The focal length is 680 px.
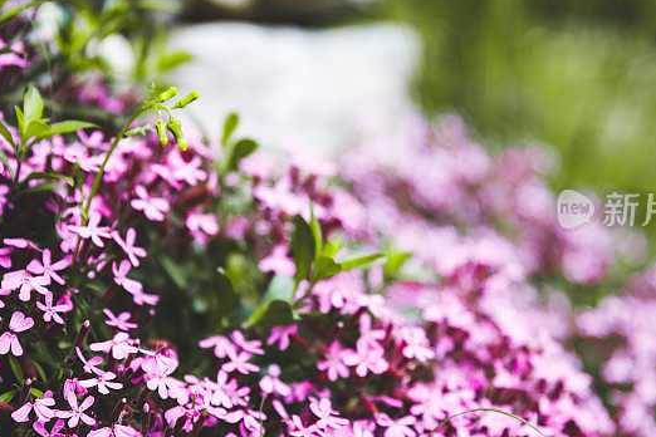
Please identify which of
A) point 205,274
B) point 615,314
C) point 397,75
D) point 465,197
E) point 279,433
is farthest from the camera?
point 397,75

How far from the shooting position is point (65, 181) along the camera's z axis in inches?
43.9

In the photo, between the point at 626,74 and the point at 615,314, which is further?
the point at 626,74

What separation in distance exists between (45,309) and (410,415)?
2.15 ft

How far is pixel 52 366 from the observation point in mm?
1105

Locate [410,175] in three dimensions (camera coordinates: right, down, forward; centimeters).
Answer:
(30, -16, 246)

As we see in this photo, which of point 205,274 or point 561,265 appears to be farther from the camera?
point 561,265

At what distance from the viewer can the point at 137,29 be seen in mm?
2307

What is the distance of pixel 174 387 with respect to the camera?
1061 millimetres

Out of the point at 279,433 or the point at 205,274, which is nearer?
the point at 279,433

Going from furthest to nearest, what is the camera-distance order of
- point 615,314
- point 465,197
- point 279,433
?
point 465,197, point 615,314, point 279,433

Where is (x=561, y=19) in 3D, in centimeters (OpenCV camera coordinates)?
(158, -135, 455)

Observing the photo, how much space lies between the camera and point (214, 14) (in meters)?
2.85

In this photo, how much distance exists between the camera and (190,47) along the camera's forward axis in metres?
2.60

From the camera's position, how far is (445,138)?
2.82 m

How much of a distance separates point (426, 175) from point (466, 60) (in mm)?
1234

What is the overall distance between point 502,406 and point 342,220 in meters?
0.48

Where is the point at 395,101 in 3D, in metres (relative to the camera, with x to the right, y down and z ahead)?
(0.32, -0.55, 3.17)

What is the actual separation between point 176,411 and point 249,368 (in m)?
0.14

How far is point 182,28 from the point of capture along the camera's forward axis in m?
2.72

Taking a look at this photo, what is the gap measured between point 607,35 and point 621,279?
8.78 feet

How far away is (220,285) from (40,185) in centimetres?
36

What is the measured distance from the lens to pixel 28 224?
1250 mm
